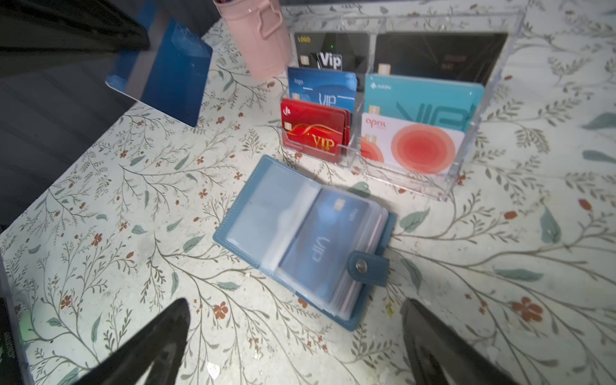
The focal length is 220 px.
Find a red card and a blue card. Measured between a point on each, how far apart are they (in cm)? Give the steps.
Red card: pixel (315, 127), depth ≈ 25.2 cm
Blue card: pixel (317, 86), depth ≈ 24.1 cm
Difference across the image ≈ 4.0 cm
Depth difference = 25.2 − 24.1 = 1.1 cm
Distance = √(difference across the image² + depth difference²) = √(4.0² + 1.1²) = 4.1 cm
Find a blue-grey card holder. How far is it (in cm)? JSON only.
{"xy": [279, 189], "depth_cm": 23.3}
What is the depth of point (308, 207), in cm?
22.0
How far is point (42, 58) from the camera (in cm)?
11.4
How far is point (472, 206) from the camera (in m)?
0.20
